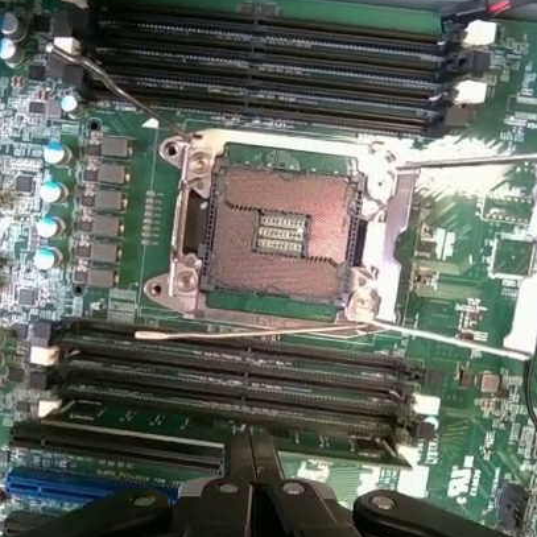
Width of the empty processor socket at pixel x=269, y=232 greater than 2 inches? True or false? true
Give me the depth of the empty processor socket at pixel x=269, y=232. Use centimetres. roughly 20.7 centimetres
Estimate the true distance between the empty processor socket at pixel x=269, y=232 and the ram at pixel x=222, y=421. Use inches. roughly 3.1 inches
